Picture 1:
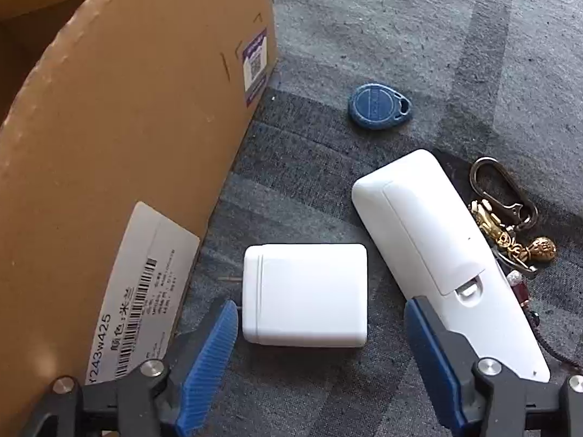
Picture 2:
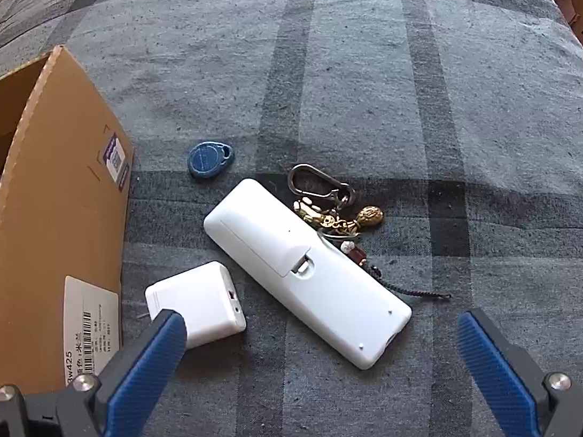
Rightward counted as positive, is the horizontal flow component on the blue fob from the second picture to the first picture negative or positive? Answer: Positive
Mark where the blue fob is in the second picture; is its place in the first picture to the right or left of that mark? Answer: Right
